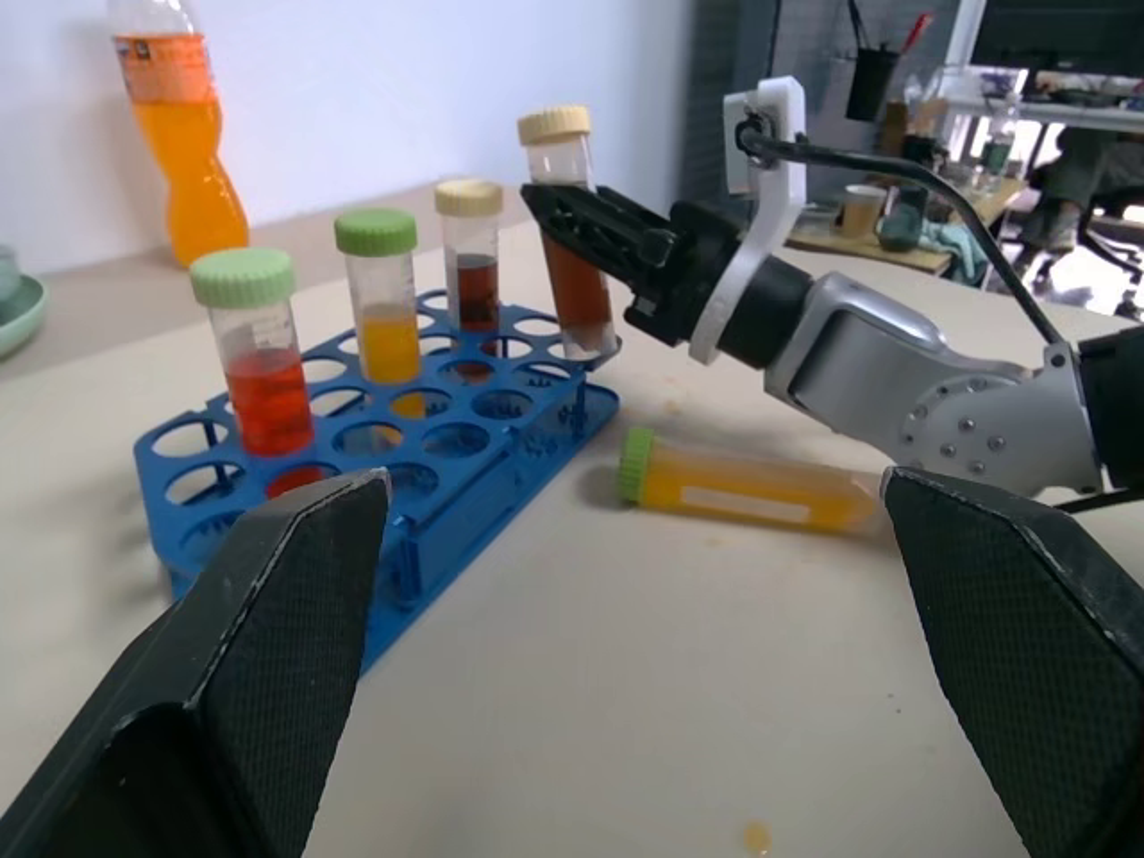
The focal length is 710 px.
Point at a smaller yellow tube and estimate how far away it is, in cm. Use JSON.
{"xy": [669, 478], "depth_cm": 31.8}
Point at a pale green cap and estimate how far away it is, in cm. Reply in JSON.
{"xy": [640, 438], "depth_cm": 32.0}
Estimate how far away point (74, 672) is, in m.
0.238
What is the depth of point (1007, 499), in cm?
8.0
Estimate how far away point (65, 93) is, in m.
0.540
